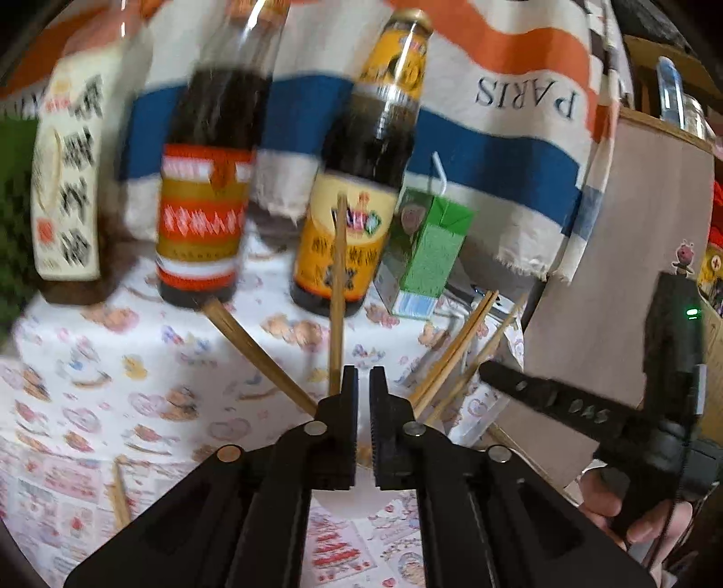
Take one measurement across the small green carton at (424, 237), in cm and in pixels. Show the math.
Real size ≈ 10.5 cm
Edge pixels: (393, 314), (442, 196)
Apparent size = √((442 − 393)² + (314 − 196)²) = 128 px
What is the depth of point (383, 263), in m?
0.269
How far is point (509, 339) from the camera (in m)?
0.300
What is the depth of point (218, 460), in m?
0.061
